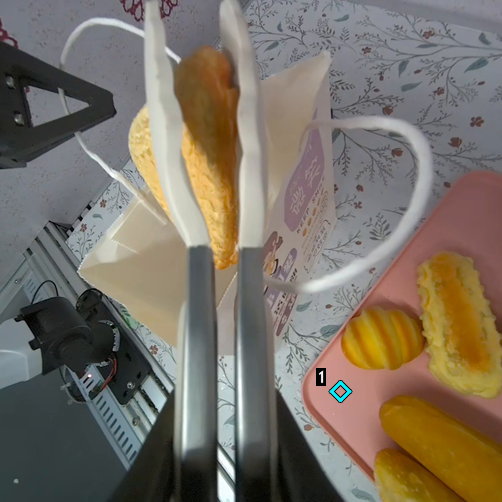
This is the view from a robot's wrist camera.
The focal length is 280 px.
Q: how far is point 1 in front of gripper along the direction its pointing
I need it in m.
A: 0.178 m
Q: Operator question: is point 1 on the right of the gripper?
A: yep
